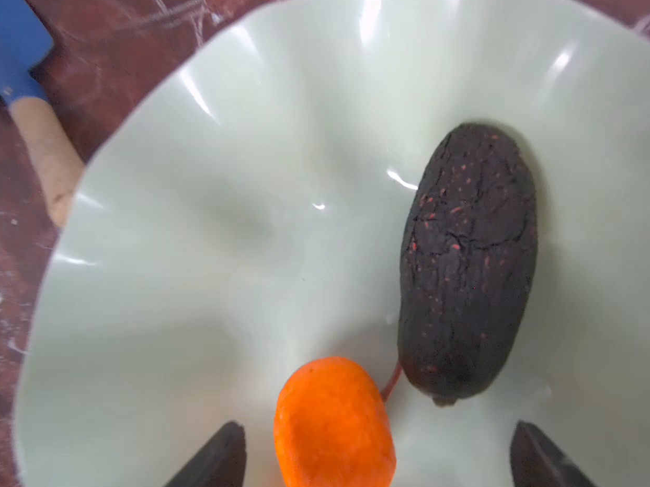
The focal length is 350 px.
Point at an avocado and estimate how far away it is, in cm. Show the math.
Position in the image: (469, 242)
Edges: (401, 257), (533, 274)
Size in pixels = sqrt((533 - 401)**2 + (274 - 257)**2) = 133 px
Real size ~ 4.3 cm
Depth = focal length * real size / size in pixels = 350 * 4.3 / 133 = 11.3 cm
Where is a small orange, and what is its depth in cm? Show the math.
Position in the image: (330, 429)
Edges: (275, 451), (389, 428)
Size in pixels = sqrt((389 - 275)**2 + (451 - 428)**2) = 116 px
Real size ~ 3.8 cm
Depth = focal length * real size / size in pixels = 350 * 3.8 / 116 = 11.5 cm
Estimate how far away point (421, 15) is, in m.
0.123
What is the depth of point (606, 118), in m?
0.113
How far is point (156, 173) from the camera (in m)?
0.129
